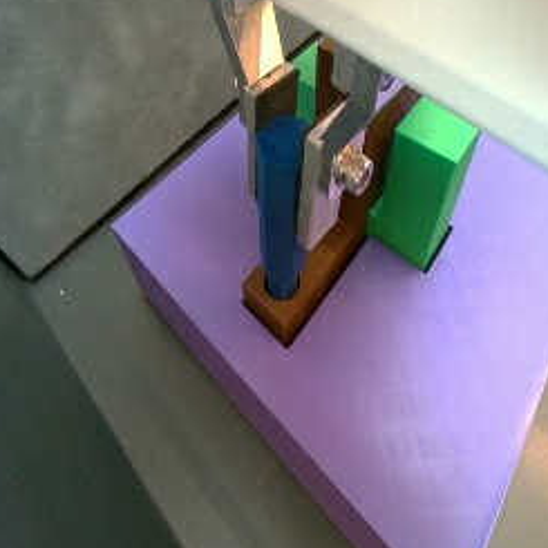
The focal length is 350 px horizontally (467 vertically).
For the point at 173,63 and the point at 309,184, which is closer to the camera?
the point at 309,184

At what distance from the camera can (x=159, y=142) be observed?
0.326 metres

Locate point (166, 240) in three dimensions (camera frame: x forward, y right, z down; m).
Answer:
(0.215, -0.066, -0.016)

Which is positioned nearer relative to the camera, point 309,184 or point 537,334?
point 309,184

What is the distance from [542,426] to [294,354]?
14.9 centimetres

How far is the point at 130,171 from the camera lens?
12.30 inches

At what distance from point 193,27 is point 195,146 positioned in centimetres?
8.8

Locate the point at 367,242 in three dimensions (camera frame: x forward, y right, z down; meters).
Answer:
(0.203, 0.054, -0.014)

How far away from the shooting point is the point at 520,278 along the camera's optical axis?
7.25 inches

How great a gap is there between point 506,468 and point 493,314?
5.7 cm

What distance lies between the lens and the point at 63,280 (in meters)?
0.278

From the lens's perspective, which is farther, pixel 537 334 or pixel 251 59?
pixel 537 334

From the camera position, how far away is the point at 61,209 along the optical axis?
0.284m

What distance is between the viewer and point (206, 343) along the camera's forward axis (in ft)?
0.617

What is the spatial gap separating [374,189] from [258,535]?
15.1 centimetres

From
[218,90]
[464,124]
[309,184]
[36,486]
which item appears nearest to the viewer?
[309,184]

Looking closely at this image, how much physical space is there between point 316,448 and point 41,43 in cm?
31.2

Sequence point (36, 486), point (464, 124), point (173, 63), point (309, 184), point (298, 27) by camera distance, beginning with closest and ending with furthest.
point (309, 184)
point (36, 486)
point (464, 124)
point (173, 63)
point (298, 27)

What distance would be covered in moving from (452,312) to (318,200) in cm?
10.0

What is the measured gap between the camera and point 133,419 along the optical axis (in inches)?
8.64

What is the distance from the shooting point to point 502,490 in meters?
0.139

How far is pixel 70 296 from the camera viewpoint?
0.886 ft

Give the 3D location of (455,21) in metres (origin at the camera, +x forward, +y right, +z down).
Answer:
(0.066, 0.034, -0.036)
